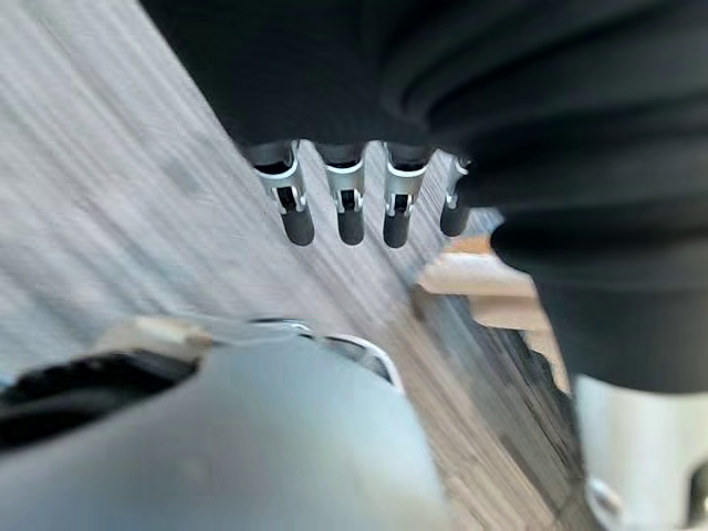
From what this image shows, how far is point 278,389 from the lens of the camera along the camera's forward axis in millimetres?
118

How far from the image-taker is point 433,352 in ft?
2.344

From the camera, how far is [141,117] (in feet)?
1.522

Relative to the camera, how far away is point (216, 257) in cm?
51.3

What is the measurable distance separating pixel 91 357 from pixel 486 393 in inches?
31.72

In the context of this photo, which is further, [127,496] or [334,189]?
[334,189]

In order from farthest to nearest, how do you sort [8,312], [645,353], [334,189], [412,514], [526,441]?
[526,441]
[8,312]
[334,189]
[412,514]
[645,353]

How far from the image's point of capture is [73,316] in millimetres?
453

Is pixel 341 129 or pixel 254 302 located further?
pixel 254 302

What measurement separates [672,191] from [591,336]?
0.107 feet

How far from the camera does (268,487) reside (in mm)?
93

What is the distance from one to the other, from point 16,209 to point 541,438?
1.127 m

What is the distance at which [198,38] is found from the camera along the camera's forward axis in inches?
2.43

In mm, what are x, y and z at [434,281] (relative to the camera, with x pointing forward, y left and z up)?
(655, -139, -11)

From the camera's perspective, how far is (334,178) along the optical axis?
0.478 ft

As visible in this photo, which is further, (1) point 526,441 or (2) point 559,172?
(1) point 526,441

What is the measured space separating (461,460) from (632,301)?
84.5 centimetres

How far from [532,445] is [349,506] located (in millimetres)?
950

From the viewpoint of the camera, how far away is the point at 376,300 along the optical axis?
2.129 feet

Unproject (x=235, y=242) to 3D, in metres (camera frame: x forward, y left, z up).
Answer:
(0.522, 0.200, 0.052)

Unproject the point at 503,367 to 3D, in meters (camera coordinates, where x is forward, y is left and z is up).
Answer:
(0.801, -0.336, -0.220)

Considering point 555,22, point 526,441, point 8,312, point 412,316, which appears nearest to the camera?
point 555,22

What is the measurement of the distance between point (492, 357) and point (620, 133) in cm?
81.0
